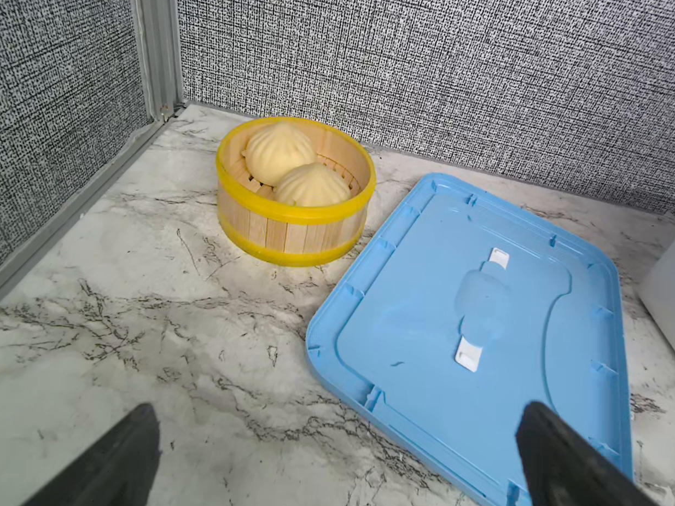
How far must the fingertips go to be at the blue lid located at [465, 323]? approximately 272 mm
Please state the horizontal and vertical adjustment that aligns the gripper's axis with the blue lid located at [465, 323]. right 120 mm, down 146 mm
